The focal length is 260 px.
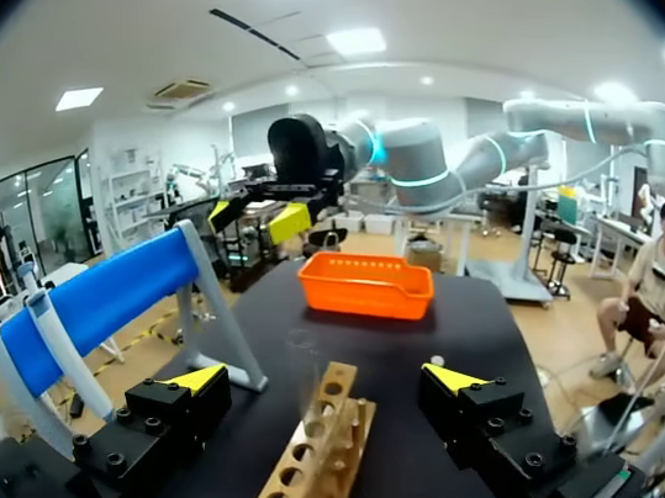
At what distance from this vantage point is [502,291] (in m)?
1.860

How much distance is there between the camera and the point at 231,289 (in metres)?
2.331

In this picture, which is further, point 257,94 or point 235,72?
point 257,94

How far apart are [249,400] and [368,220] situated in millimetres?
3553

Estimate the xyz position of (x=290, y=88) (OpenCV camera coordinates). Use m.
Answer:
(-0.705, -2.885, 3.986)

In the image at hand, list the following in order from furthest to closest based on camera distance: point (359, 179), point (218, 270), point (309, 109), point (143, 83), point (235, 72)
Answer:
point (309, 109), point (359, 179), point (235, 72), point (143, 83), point (218, 270)

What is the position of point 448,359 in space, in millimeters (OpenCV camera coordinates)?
(212, 195, 411)

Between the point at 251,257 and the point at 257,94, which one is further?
the point at 257,94

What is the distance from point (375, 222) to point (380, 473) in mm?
3635

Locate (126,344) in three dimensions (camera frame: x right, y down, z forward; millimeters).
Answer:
(-1620, 713, 1483)

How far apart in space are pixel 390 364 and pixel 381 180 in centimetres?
370.0

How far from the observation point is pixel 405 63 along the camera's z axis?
9.440ft

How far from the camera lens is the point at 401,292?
0.506 meters

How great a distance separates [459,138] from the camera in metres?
4.441

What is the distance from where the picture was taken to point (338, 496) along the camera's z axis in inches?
7.34

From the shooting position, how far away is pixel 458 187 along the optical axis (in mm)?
397

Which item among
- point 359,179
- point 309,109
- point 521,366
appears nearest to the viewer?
point 521,366

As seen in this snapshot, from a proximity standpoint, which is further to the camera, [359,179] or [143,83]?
[359,179]

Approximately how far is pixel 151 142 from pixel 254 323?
200.28 inches

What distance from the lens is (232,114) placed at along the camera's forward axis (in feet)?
17.471

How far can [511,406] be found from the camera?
0.061 meters

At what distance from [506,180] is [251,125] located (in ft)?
18.591

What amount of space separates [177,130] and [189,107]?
811 millimetres
